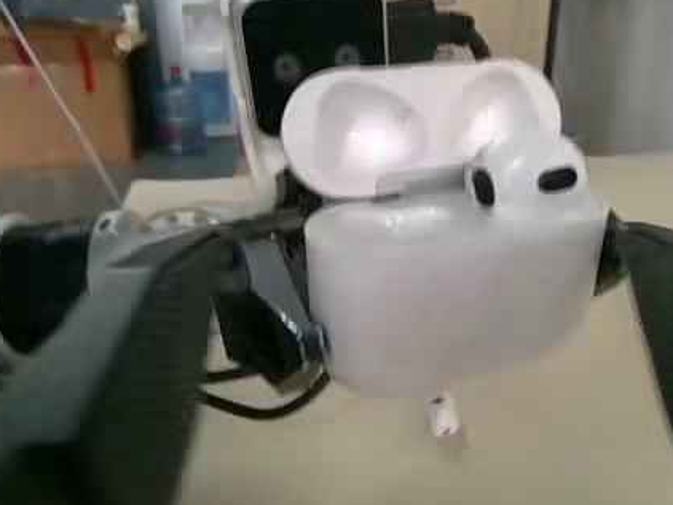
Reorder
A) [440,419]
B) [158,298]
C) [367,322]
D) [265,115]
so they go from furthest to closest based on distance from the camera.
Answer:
1. [440,419]
2. [265,115]
3. [367,322]
4. [158,298]

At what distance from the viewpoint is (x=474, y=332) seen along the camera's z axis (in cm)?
11.2

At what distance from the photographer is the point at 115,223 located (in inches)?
11.15

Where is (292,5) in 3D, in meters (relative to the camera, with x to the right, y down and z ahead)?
(-0.012, -0.068, 0.171)

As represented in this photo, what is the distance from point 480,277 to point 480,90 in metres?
0.043

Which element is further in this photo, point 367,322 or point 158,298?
point 367,322

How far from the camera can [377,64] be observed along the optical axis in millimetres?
185

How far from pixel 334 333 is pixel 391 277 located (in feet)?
0.058

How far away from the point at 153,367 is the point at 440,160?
7.0 centimetres

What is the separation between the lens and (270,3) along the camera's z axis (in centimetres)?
16.9

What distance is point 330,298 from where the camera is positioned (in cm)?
11.4

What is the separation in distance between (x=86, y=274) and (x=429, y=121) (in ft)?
0.650

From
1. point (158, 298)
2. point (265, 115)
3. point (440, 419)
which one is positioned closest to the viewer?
point (158, 298)

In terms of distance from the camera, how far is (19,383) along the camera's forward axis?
73mm

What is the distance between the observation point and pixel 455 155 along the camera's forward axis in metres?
0.124

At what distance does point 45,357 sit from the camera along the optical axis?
0.075m

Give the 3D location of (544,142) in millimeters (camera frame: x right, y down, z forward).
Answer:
(36, -19, 107)

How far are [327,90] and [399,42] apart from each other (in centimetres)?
8.0

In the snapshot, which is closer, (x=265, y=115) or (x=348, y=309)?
(x=348, y=309)

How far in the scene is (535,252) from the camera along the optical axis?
10.5 centimetres

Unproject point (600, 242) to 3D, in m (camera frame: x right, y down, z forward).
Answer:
(0.046, -0.002, 0.107)

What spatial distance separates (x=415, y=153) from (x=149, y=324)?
0.222 ft

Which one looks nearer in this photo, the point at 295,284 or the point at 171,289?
the point at 171,289
